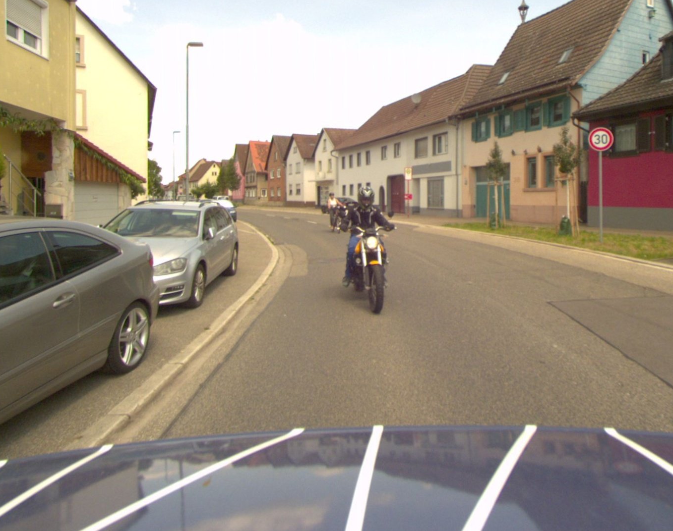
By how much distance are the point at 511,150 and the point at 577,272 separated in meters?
14.6

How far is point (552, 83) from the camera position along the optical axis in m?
17.5

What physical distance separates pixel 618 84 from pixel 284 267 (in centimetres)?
1648

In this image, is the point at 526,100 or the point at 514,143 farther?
the point at 514,143

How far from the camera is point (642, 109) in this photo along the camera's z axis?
44.6ft

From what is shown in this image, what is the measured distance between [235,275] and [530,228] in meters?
13.3

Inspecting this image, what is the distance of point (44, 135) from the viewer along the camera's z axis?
12.6m

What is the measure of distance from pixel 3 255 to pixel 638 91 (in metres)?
18.1

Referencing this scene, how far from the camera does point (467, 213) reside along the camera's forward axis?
25.3 meters

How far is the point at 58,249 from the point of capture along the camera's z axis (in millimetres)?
3739

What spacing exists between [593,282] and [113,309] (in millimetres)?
7445

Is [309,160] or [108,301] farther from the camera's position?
[309,160]

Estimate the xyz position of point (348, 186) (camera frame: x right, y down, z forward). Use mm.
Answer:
(1408, -7712, 43301)

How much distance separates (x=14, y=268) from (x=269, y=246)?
42.3 ft

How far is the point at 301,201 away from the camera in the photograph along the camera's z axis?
57.6 meters

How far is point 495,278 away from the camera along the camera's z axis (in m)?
8.50

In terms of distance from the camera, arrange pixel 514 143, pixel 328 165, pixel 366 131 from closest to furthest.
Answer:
pixel 514 143, pixel 366 131, pixel 328 165

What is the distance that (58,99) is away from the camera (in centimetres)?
1188

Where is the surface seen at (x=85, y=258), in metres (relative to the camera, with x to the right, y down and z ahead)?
(-2.03, -0.09, 3.97)

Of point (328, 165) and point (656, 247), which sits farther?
point (328, 165)

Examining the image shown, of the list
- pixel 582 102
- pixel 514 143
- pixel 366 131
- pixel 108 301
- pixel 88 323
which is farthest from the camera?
pixel 366 131

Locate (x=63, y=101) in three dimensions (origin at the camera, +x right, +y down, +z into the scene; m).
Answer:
(-7.07, -4.35, 12.09)

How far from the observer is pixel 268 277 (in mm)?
9992
